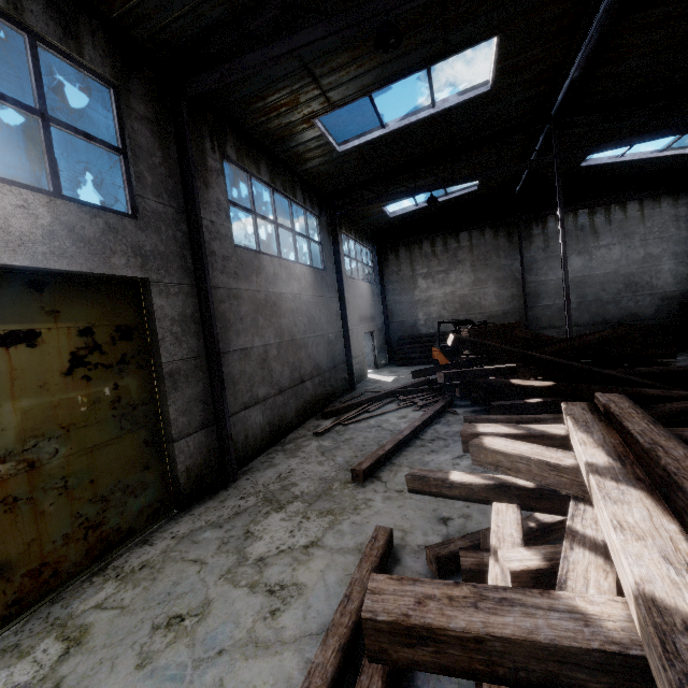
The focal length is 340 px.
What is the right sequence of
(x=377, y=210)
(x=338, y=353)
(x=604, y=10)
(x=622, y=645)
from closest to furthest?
(x=622, y=645) → (x=604, y=10) → (x=338, y=353) → (x=377, y=210)

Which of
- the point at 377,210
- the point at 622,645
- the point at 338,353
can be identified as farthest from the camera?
the point at 377,210

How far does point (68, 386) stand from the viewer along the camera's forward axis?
14.7ft

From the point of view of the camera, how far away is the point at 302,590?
373cm

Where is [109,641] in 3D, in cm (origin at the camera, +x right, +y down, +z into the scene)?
(-230, 292, 338)

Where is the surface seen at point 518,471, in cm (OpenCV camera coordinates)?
(142, 103, 279)

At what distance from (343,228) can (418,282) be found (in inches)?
285

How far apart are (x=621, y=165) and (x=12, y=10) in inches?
793

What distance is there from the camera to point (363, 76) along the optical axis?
7.70m

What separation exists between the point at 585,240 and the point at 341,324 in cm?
1408

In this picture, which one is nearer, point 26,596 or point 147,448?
point 26,596

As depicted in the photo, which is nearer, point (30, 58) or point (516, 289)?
point (30, 58)

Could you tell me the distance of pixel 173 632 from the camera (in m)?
3.39

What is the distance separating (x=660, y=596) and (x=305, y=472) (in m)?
6.15

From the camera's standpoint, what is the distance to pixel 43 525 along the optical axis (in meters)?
4.09

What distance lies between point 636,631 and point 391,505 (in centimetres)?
421

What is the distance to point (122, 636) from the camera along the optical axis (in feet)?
11.2

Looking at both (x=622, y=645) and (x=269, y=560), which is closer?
(x=622, y=645)

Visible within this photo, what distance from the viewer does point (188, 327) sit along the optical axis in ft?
20.4

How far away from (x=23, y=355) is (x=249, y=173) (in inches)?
260

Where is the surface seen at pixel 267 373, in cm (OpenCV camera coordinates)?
(-191, 73, 853)

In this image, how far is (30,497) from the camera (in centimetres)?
399

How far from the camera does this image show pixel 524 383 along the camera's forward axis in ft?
26.7
